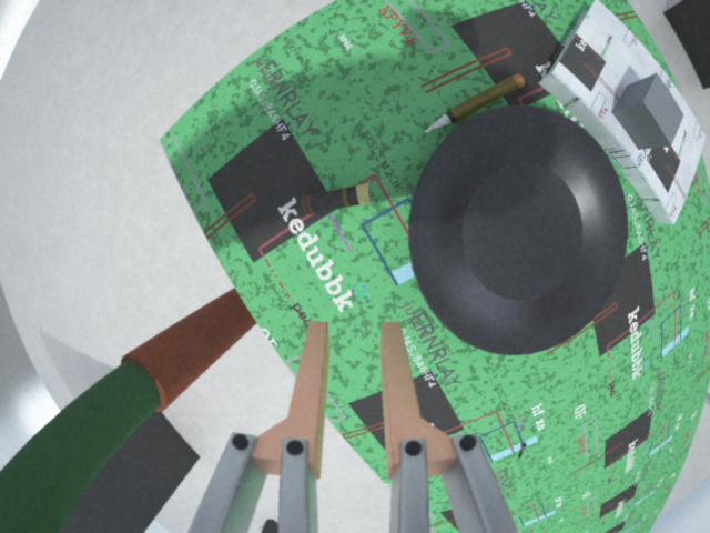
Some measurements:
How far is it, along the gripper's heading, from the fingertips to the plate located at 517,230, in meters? 0.10 meters
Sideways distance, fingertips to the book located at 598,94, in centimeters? Right 18 centimeters
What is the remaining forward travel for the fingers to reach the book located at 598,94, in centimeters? 11 centimeters
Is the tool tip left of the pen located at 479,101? Yes
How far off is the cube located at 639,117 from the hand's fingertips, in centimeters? 24 centimeters
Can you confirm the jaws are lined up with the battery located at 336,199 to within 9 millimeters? No
